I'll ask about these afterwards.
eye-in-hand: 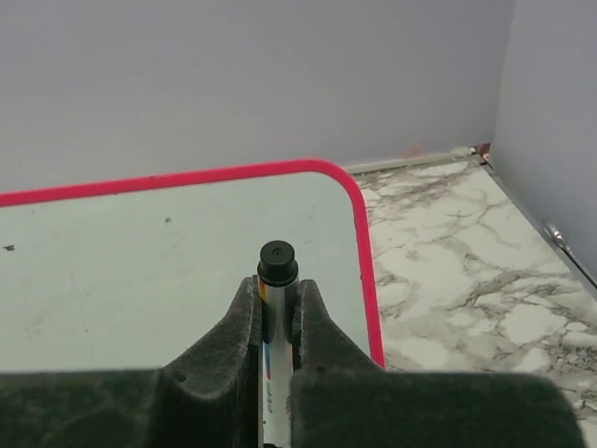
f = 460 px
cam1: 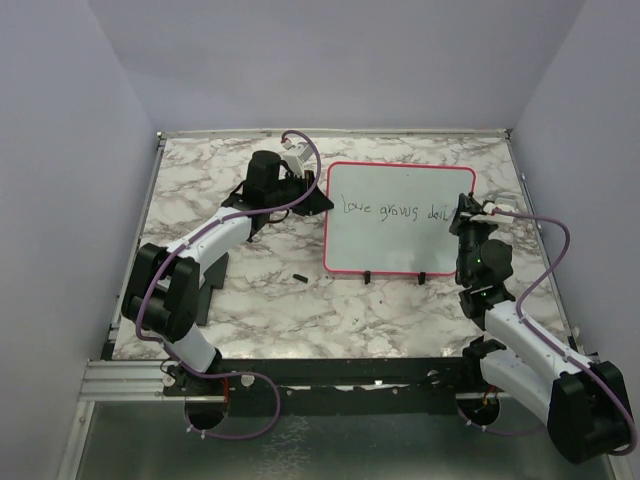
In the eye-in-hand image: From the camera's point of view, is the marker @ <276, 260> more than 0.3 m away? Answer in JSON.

{"estimate": false}

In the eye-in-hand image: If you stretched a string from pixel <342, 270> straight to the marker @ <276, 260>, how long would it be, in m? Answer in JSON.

{"estimate_m": 0.08}

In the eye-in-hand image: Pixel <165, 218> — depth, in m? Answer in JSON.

{"estimate_m": 0.20}

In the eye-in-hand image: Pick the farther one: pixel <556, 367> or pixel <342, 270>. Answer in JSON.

{"estimate": "pixel <556, 367>"}

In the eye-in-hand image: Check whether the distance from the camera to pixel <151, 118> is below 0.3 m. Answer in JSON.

{"estimate": false}

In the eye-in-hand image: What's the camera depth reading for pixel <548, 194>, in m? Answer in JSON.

{"estimate_m": 0.54}

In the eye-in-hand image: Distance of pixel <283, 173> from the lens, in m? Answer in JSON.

{"estimate_m": 0.21}

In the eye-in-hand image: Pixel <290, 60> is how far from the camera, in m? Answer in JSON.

{"estimate_m": 0.55}

